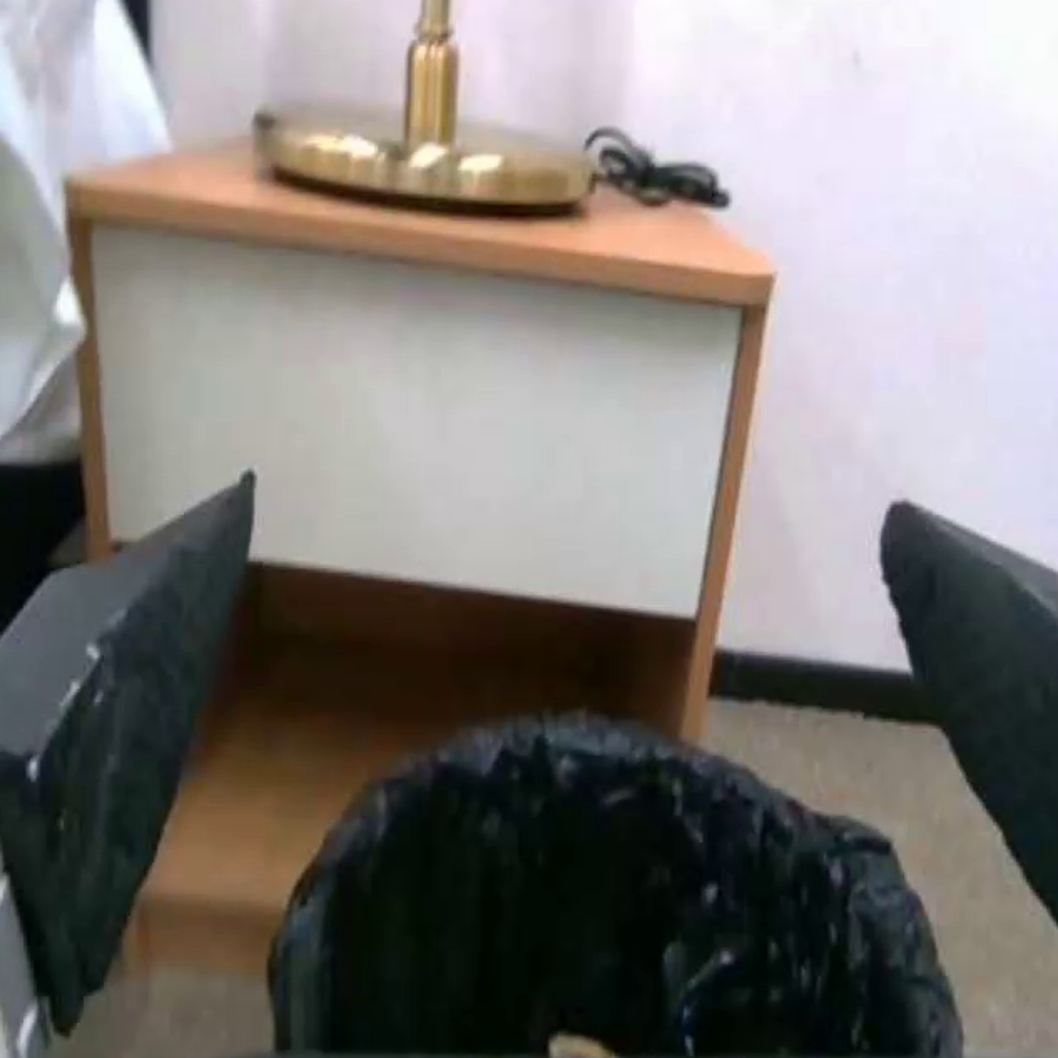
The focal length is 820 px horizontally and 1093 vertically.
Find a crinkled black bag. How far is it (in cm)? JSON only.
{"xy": [585, 876], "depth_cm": 41.3}
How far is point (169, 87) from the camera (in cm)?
77.4
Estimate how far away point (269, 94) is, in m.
0.774
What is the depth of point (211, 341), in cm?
44.2
